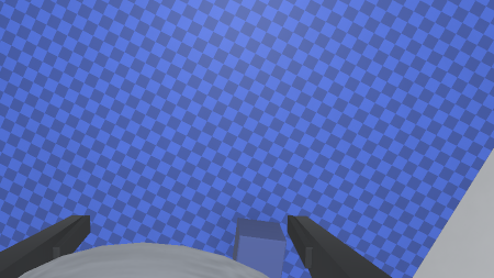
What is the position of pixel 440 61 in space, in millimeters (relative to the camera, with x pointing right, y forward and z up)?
(178, 321, 72)

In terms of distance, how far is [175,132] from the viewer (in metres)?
0.313

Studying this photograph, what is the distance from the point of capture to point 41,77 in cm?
29.5

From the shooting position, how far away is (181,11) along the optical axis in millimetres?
295

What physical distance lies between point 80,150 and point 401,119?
1.017 feet

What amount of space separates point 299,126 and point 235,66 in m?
0.084

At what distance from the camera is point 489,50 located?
1.057 ft

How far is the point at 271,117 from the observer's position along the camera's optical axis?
1.041ft

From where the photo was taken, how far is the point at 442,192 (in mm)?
341

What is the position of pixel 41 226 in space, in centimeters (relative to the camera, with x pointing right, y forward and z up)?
(-20.7, 31.8, -8.9)

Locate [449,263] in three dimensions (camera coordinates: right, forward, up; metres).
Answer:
(0.433, 0.773, -0.265)

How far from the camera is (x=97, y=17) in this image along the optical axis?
0.290 meters

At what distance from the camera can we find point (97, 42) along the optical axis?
0.294 m

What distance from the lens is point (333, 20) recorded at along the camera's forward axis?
0.307 m
